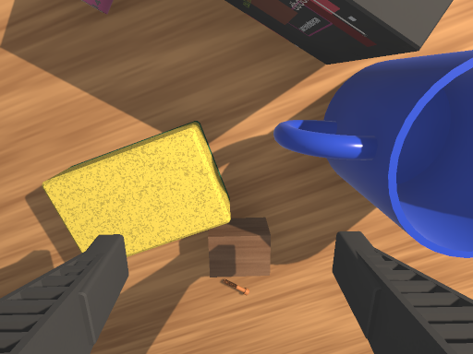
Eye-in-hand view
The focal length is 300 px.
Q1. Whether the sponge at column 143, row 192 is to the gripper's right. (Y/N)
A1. N

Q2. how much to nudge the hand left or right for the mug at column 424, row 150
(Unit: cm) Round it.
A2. right: 12 cm

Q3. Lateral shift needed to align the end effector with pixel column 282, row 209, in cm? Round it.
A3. right: 3 cm

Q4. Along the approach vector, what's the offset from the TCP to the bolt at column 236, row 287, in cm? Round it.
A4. approximately 7 cm

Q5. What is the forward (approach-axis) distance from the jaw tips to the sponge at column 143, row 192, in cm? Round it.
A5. approximately 5 cm

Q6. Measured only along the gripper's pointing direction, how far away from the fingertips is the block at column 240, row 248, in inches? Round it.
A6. approximately 2 in

